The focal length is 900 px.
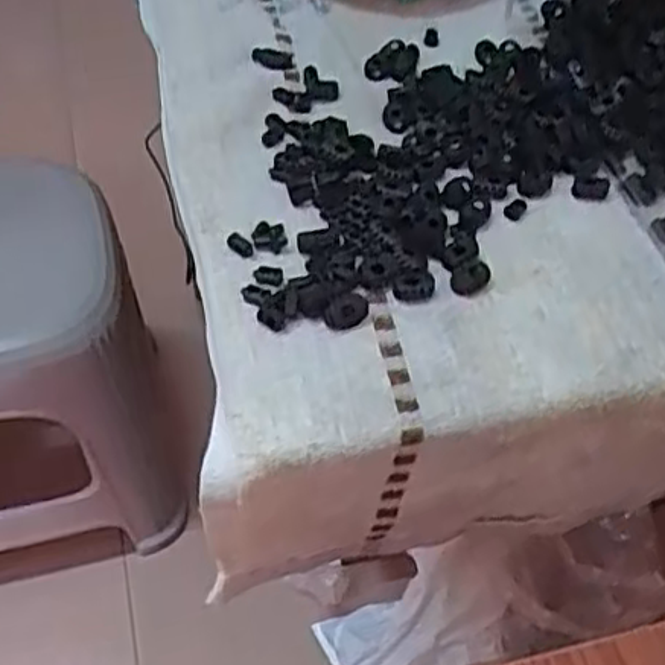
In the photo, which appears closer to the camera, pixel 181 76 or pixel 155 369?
pixel 181 76

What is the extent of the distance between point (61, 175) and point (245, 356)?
0.505 metres

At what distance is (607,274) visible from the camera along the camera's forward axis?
19.02 inches

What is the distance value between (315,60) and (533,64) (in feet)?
0.473

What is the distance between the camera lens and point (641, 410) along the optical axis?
0.456m

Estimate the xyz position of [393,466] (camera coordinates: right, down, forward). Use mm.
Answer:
(29, 64, 434)

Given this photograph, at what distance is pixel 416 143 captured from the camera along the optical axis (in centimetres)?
53.5

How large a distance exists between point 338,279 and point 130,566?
0.505 meters

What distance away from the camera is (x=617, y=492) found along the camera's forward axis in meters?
0.526

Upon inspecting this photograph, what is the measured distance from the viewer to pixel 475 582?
786 millimetres

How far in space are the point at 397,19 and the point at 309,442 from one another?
359 mm

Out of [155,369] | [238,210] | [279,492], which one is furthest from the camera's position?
[155,369]

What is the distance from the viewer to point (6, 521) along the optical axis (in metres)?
0.793

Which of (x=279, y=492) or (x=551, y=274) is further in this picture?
(x=551, y=274)

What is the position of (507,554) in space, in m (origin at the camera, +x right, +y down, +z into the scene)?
(0.152, 0.192, 0.785)

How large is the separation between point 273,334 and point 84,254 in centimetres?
63.7

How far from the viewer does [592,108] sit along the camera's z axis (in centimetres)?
55.3

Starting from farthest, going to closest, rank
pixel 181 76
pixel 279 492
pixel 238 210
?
pixel 181 76, pixel 238 210, pixel 279 492

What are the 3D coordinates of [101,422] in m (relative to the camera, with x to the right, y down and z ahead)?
(-0.188, 0.073, 0.740)

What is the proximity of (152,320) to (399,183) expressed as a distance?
58.9cm

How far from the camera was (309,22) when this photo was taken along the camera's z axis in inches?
23.94

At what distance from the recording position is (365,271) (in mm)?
470
